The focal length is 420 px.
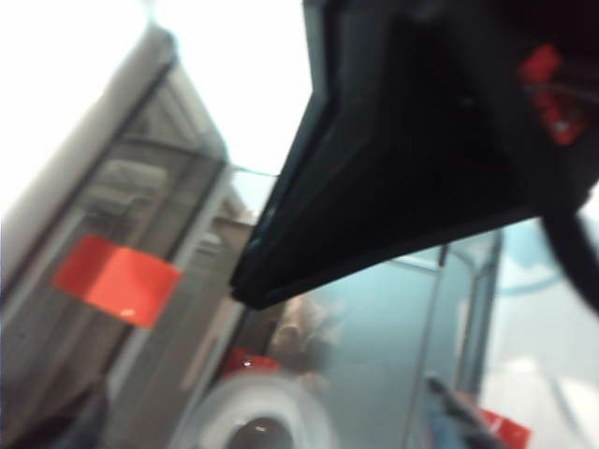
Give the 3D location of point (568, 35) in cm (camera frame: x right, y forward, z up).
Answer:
(4.3, 7.1, 3.2)

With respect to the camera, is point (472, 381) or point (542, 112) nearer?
point (542, 112)

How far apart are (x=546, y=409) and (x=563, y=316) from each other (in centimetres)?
4.2

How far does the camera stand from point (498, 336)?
0.632ft

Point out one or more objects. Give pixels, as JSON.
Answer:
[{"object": "transparent tape", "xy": [254, 417]}]

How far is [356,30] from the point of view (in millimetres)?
83

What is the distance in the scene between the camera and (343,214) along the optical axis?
104 millimetres

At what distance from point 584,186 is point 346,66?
0.178 feet

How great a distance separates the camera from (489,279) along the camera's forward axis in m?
0.207

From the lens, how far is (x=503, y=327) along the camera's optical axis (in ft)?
0.636

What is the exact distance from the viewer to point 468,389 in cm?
18.4

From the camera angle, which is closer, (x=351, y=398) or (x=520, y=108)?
(x=520, y=108)

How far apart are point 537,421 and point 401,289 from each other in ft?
0.255

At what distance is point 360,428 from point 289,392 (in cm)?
3.7

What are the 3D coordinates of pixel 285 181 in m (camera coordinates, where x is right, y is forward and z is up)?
(-0.005, 0.106, 0.011)

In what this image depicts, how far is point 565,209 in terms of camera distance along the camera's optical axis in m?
0.087

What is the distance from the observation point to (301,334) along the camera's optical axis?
215 millimetres

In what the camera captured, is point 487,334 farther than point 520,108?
Yes
